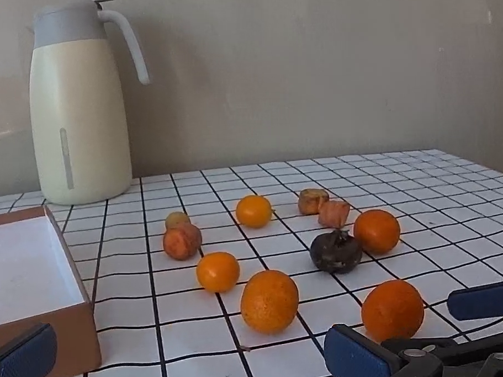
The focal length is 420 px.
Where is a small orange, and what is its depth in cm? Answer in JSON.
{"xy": [218, 272], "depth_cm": 29.5}
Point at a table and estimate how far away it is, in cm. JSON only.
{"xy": [440, 200], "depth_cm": 44.5}
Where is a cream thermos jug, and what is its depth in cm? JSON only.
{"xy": [79, 106], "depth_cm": 49.1}
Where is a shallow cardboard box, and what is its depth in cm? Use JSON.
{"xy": [76, 333], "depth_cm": 21.7}
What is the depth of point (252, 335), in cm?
25.2
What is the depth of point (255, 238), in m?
0.39
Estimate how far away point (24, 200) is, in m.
0.58
